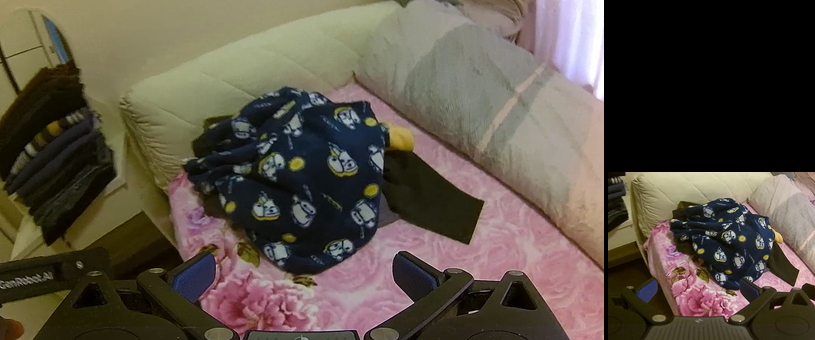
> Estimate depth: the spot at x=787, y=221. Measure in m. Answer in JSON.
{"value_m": 0.790}
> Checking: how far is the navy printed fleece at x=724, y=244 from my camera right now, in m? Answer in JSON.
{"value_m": 0.553}
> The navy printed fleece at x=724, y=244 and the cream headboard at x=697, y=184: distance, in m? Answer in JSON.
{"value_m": 0.482}
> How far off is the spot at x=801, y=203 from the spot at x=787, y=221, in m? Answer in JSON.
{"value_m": 0.258}
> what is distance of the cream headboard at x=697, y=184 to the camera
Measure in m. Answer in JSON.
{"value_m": 0.778}
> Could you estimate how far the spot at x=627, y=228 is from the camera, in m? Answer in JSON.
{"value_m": 0.590}
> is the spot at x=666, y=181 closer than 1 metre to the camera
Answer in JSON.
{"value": true}
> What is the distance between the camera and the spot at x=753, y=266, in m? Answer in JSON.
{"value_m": 0.577}
